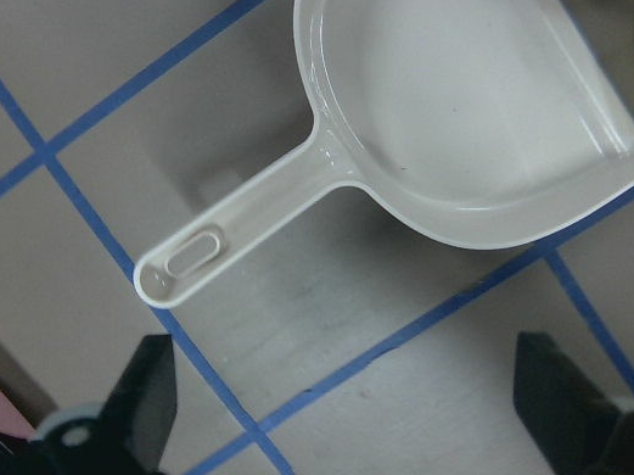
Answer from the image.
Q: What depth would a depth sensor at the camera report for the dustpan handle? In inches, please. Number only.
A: 12.0
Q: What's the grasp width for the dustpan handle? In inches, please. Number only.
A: 1.1
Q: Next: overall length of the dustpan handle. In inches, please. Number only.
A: 5.5
